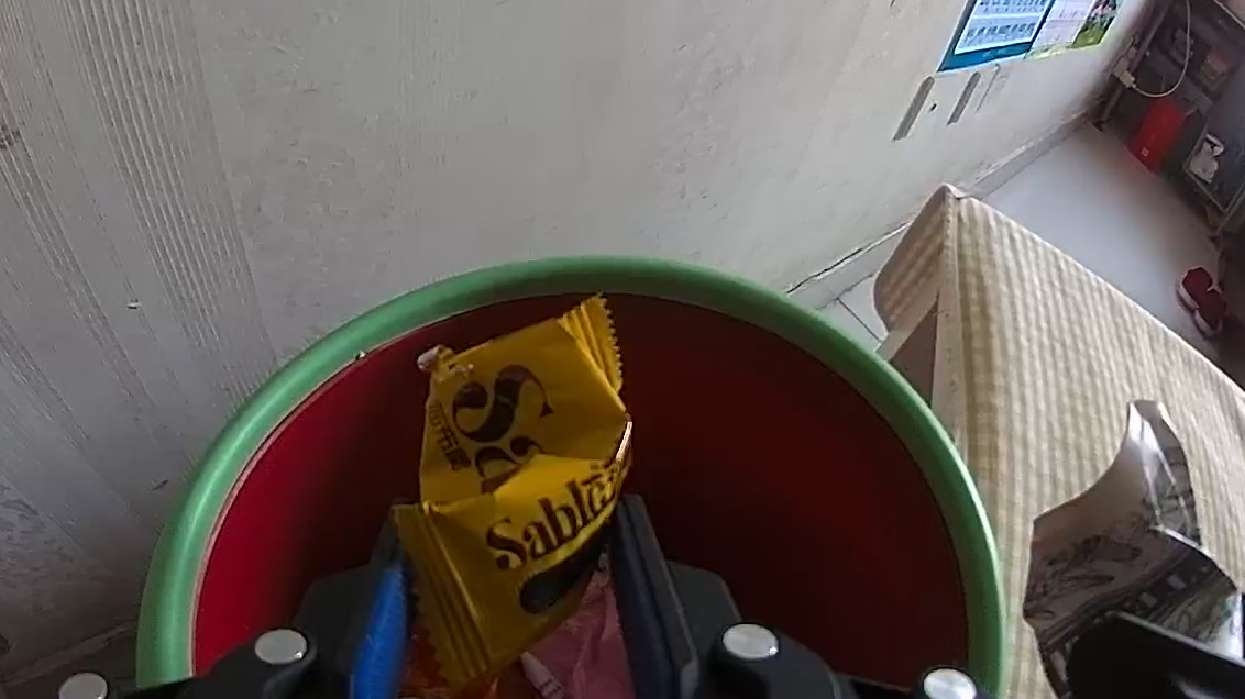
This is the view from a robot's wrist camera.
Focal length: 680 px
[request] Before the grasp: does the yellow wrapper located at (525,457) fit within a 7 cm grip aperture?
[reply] Yes.
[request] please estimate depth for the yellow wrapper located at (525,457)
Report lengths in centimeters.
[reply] About 12.1 cm.
